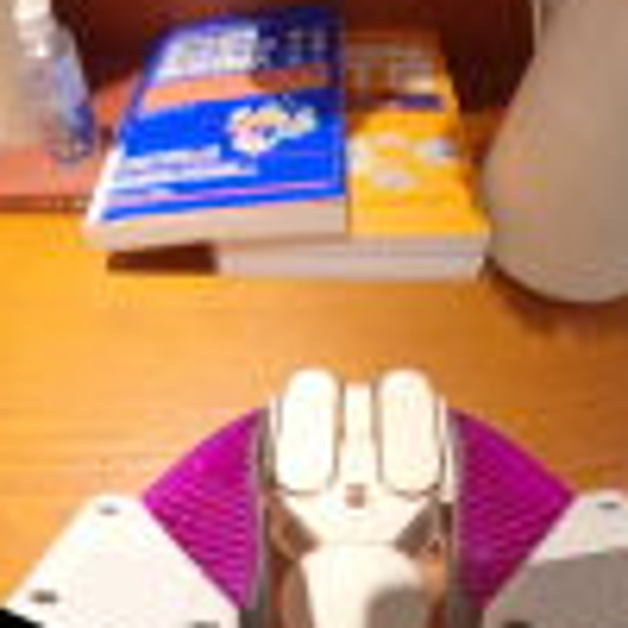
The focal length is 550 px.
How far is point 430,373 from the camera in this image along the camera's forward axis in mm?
279

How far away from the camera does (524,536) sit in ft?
0.316

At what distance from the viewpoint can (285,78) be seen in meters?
0.322

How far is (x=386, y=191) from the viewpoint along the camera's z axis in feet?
0.963

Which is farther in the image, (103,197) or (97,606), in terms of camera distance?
(103,197)

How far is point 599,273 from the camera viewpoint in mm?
269

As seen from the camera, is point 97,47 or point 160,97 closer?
point 160,97

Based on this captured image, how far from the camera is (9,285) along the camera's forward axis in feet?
1.030

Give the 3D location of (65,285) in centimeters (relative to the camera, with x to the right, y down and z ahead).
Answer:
(-15.2, -1.2, 31.4)

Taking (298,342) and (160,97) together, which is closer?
(298,342)

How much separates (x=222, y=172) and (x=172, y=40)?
0.556 feet

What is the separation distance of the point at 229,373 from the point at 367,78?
0.216 meters

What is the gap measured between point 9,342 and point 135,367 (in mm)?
86

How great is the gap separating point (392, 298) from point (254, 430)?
0.577 feet

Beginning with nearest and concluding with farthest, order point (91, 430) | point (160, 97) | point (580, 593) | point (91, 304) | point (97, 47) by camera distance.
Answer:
point (580, 593)
point (91, 430)
point (91, 304)
point (160, 97)
point (97, 47)

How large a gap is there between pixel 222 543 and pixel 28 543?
19.5 centimetres

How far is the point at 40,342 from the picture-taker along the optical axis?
0.961 ft

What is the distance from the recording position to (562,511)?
0.101 meters

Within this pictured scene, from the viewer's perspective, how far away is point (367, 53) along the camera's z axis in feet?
1.193

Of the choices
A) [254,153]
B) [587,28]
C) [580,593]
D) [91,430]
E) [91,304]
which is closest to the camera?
[580,593]

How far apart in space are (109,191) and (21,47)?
104mm

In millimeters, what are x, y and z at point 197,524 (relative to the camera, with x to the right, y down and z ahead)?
(-24, 45, 107)

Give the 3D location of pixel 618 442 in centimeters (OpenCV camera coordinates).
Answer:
(15.4, 7.4, 24.9)
